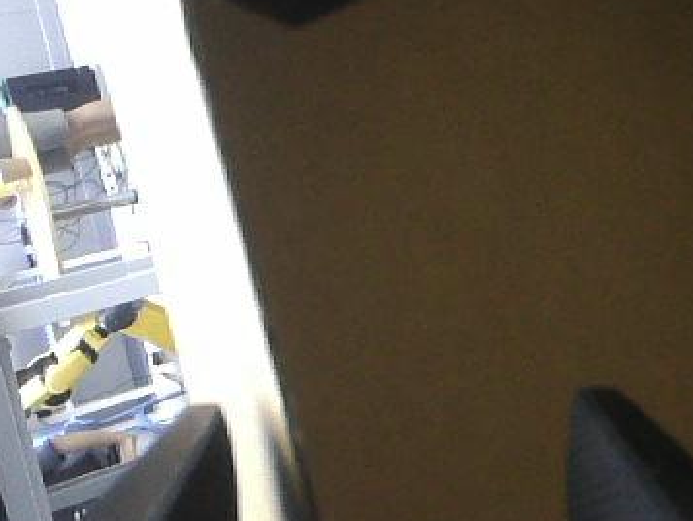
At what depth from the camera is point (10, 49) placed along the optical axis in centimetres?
406.7

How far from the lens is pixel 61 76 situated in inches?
156.00

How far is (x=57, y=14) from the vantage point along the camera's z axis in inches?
162.63

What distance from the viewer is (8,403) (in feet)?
5.169

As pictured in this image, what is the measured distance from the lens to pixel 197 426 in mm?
109

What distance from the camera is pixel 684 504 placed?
0.287ft

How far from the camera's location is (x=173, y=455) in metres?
0.102
